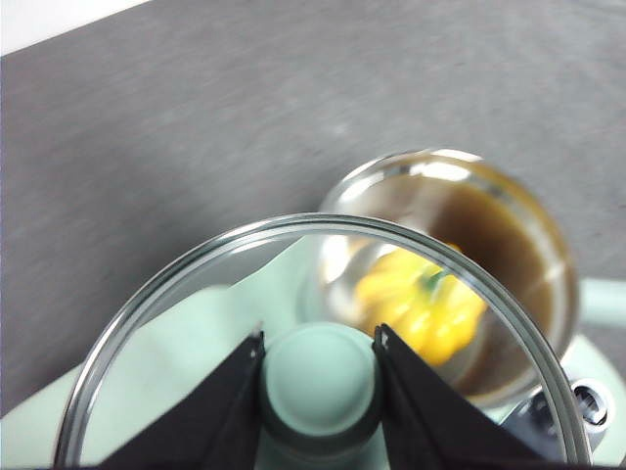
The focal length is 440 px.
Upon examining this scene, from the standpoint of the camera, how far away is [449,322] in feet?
0.88

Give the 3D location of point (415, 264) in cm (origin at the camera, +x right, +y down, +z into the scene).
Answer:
(5.8, 1.8, 27.2)

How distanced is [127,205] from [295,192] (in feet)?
0.50

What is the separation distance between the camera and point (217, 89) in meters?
0.48

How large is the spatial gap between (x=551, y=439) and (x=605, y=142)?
36.6 cm

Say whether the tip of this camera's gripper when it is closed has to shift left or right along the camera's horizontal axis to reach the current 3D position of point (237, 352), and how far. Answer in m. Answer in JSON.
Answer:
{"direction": "left", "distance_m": 0.020}

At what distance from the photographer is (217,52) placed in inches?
19.77

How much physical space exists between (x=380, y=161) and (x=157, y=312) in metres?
0.16

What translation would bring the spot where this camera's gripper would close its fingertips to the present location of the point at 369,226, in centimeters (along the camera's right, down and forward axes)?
(1.8, -3.3, 5.3)

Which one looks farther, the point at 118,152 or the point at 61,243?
the point at 118,152

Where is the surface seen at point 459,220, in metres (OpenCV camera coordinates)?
(0.098, -0.010, 0.315)

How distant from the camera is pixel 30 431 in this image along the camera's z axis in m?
0.24

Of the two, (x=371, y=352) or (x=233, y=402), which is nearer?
(x=233, y=402)

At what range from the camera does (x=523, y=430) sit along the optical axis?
0.29m

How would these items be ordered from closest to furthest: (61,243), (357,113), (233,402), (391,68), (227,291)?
(233,402)
(227,291)
(61,243)
(357,113)
(391,68)

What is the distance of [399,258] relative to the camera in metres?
0.27

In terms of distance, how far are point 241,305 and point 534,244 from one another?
197mm

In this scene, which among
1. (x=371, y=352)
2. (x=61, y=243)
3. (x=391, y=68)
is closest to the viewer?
(x=371, y=352)

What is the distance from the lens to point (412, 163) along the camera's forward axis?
11.08 inches

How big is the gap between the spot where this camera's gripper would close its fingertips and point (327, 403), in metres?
0.03

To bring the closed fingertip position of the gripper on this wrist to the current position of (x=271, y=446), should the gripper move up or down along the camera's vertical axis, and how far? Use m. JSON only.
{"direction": "down", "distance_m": 0.020}

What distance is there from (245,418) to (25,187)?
15.74 inches

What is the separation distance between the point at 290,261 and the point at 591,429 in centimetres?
22.3

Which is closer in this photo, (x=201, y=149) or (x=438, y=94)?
(x=201, y=149)

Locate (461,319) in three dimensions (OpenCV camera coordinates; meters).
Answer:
(0.085, 0.051, 0.268)

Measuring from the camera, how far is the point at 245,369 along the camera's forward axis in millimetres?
97

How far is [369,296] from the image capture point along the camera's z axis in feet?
0.88
